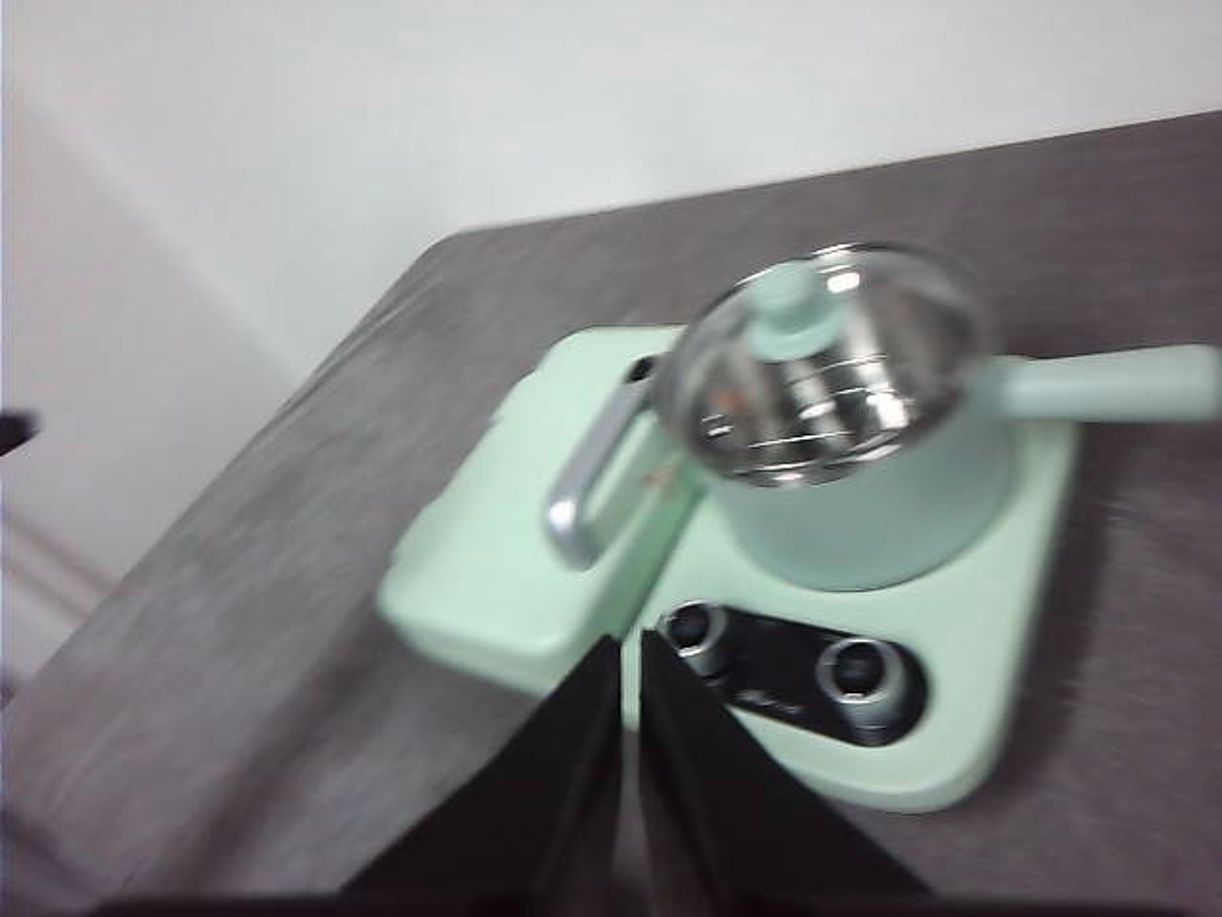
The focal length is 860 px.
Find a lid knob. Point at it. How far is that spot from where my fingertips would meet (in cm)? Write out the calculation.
Where the fingertips would meet: pixel (633, 662), depth ≈ 12.3 cm
Lid knob: pixel (795, 306), depth ≈ 38.1 cm
Ahead = object depth - fingertip depth = 38.1 - 12.3 = 25.8 cm
Right of the fingertips ≈ 7.4 cm
Down from the fingertips ≈ -9.6 cm
Distance = √(ahead² + right² + down²) = √(25.8² + 7.4² + (-9.6)²) = 28.5 cm
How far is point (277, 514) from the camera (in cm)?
81.3
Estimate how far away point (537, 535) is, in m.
0.49
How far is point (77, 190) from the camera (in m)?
1.35
